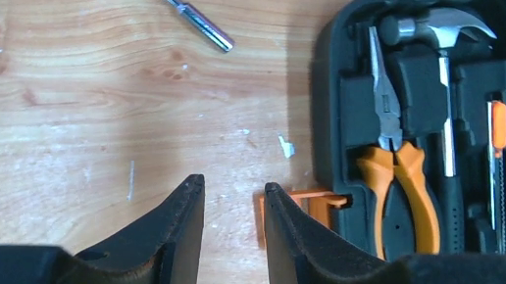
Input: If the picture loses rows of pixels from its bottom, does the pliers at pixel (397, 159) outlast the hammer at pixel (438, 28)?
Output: no
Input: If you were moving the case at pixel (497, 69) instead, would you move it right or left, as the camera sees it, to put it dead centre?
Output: left
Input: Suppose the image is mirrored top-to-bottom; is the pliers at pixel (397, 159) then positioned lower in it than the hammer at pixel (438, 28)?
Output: no
